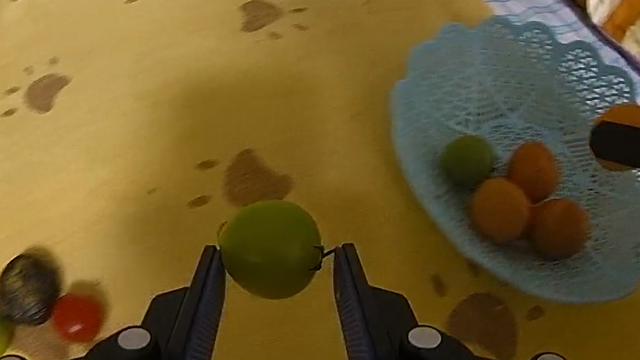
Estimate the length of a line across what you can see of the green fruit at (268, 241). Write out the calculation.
Real size: about 2.8 cm
Endpoints: (259, 202), (283, 297)
Size in the image = sqrt((283 - 259)^2 + (297 - 202)^2) = 98 px
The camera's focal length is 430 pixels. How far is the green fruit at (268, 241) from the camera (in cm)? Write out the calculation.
Distance from the camera = focal length * real size / size in the image = 430 * 2.8 / 98 = 12.3 cm
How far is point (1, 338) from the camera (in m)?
0.18
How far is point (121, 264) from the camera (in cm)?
22.8
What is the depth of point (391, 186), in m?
0.26
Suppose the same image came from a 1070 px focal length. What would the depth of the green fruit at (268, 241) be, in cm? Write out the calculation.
Distance from the camera = focal length * real size / size in the image = 1070 * 2.8 / 98 = 30.6 cm
